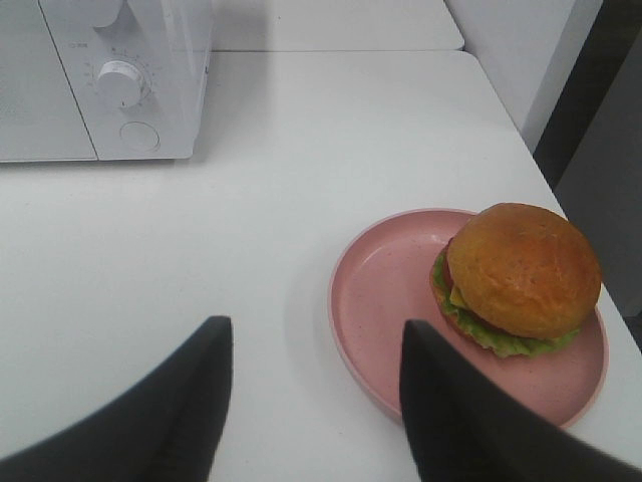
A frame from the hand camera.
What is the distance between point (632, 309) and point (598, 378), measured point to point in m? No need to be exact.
0.85
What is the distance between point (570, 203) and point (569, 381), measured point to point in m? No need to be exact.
0.99
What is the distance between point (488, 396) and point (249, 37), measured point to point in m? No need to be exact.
0.69
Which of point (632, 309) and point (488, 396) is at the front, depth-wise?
point (488, 396)
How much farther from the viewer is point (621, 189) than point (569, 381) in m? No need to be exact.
0.69
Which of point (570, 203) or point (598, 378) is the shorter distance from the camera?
point (598, 378)
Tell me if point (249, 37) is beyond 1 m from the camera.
No.
